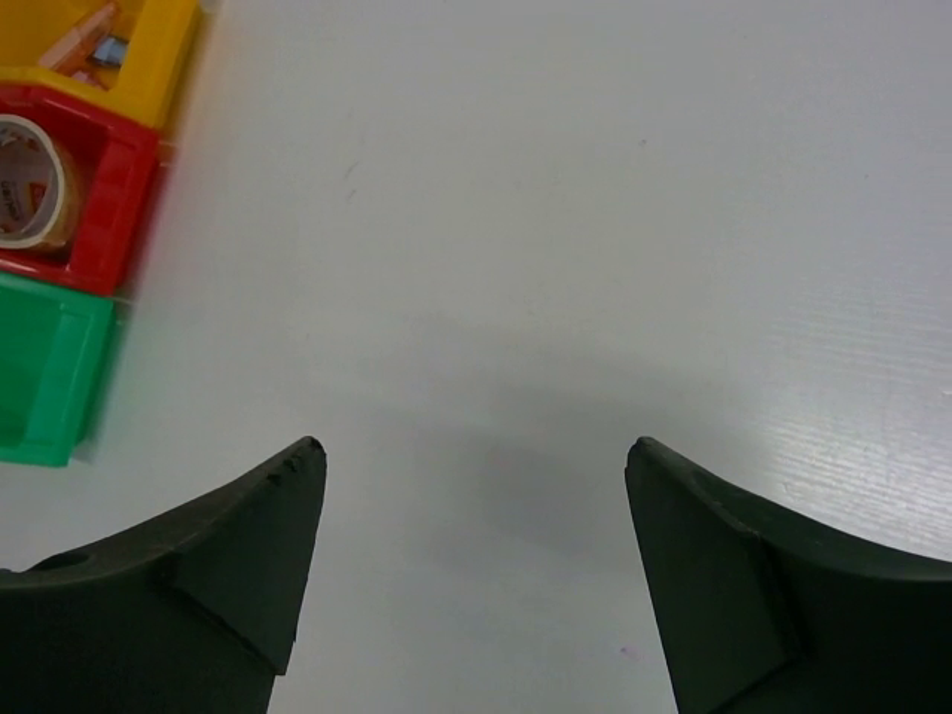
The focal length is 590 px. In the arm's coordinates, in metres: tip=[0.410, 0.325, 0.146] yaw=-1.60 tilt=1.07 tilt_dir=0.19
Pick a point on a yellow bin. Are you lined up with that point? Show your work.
Yellow bin: at (156, 29)
Where the gripper would land if lowered straight down: (598, 461)
Offset right in the image ≈ -0.279 m
Offset up in the image ≈ 0.298 m
Image right, in the arm's axes = (cos(yaw), sin(yaw)) = (cos(-1.60), sin(-1.60)) = (-0.029, -1.000)
Image up, in the arm's axes = (-sin(yaw), cos(yaw)) = (1.000, -0.029)
Move = offset right · image right + offset up · image up = -0.279 · (-0.029, -1.000) + 0.298 · (1.000, -0.029) = (0.306, 0.270) m
Target = tip + move = (0.410, 0.325) + (0.306, 0.270) = (0.716, 0.595) m
Distance to move = √(0.306² + 0.270²) = 0.408 m
Lined up (within 0.02 m)? 0.408 ≥ 0.02, so no
